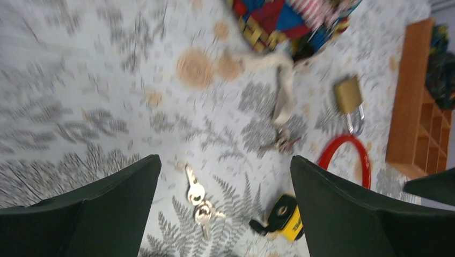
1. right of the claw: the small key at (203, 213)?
No
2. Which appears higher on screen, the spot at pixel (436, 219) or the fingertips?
The fingertips
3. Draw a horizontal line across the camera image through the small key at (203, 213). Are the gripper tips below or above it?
Above
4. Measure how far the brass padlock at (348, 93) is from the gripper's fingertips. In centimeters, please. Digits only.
30.3
